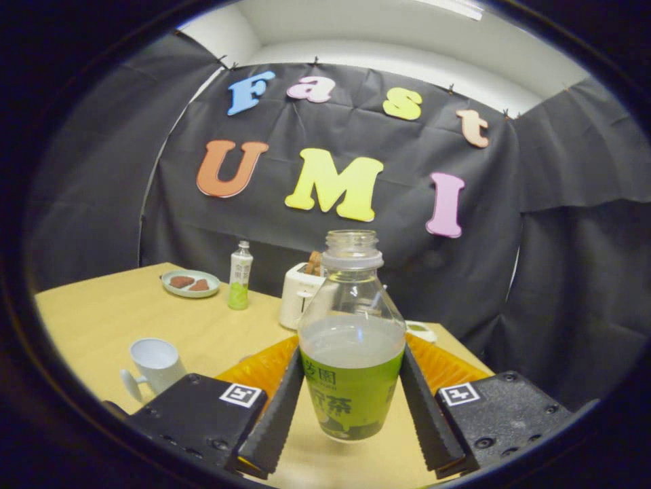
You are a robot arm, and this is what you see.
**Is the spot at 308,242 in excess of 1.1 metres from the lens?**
no

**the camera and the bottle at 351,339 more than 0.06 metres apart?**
yes

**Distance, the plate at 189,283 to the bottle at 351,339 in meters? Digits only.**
0.714

